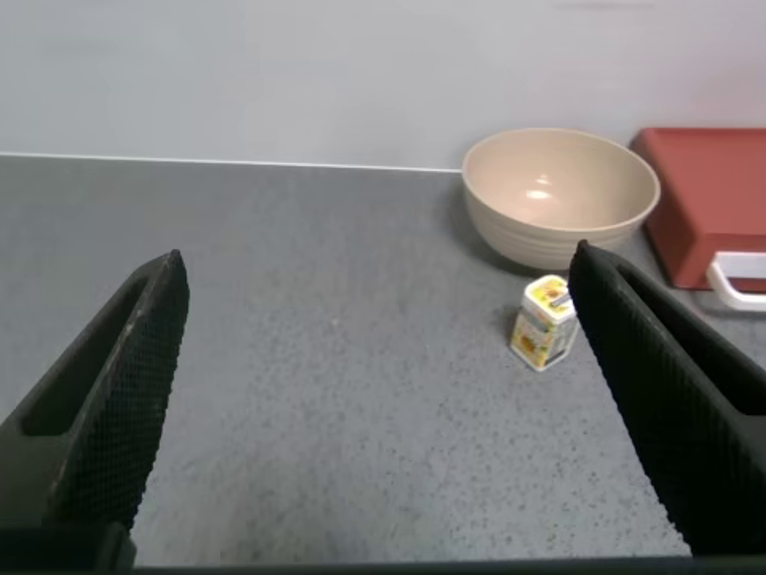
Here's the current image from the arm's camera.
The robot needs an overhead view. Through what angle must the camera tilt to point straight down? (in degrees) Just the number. 46
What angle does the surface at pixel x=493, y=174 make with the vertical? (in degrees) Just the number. 32
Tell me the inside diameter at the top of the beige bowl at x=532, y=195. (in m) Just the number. 0.19
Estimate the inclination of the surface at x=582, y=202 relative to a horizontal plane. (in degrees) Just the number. 44
